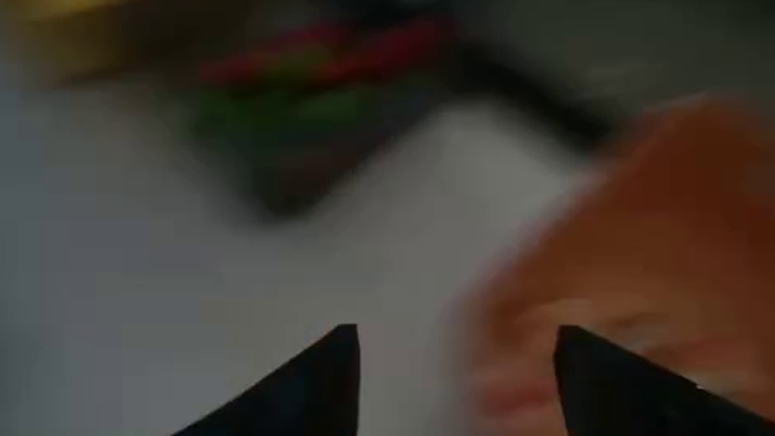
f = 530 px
Could you tell me how far to the left or right the salmon basket at <702, 287> is from the fingers? Answer: It comes to 5.9 inches right.
how far is the salmon basket at <702, 287> in front of gripper along the direction its pointing Answer: Approx. 6.7 inches.
